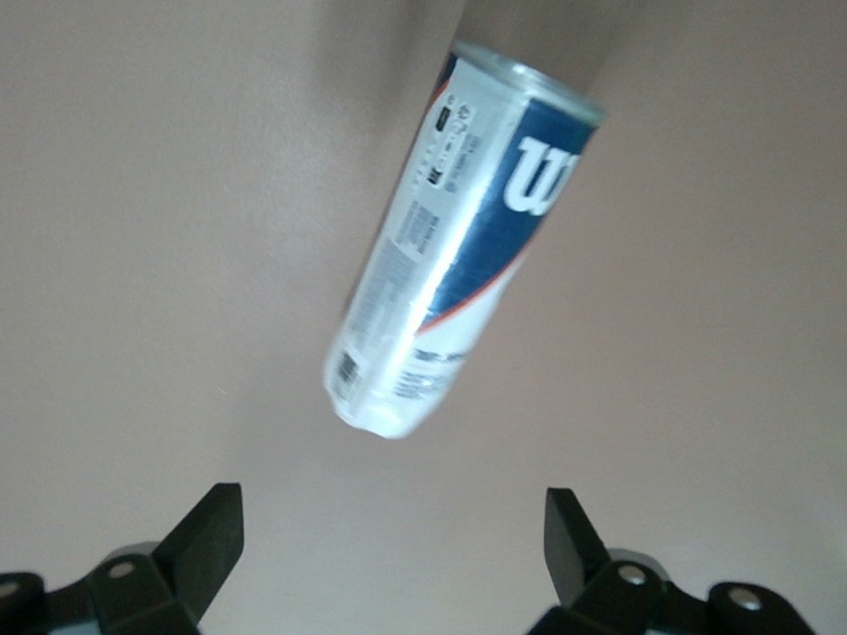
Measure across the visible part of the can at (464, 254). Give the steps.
True size ≈ 6.8 cm
Edges: (384, 222), (513, 274)
Size in pixels = √((513 − 384)² + (274 − 222)²) = 139 px
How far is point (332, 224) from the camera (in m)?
0.303
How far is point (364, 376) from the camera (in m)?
0.281
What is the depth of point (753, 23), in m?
0.251
